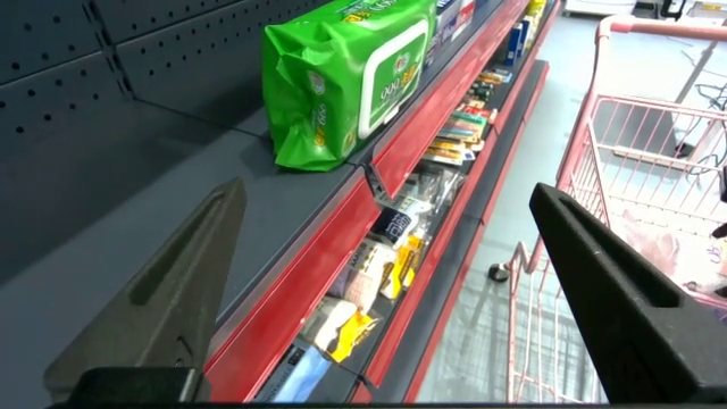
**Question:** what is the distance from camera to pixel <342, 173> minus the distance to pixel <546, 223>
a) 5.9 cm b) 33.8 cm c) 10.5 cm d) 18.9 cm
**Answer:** d) 18.9 cm

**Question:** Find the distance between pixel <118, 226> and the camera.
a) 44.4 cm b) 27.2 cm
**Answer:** b) 27.2 cm

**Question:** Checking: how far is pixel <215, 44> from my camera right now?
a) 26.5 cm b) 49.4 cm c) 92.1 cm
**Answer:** b) 49.4 cm

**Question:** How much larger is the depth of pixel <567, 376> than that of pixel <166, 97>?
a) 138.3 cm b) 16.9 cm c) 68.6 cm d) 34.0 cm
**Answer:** c) 68.6 cm

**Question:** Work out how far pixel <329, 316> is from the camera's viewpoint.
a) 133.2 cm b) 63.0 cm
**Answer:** b) 63.0 cm

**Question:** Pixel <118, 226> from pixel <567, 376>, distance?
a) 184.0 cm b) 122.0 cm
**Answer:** b) 122.0 cm

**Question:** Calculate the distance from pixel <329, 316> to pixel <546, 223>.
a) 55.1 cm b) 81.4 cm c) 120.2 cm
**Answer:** a) 55.1 cm

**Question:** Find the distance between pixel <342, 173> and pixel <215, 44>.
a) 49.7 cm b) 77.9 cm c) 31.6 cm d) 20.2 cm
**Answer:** c) 31.6 cm

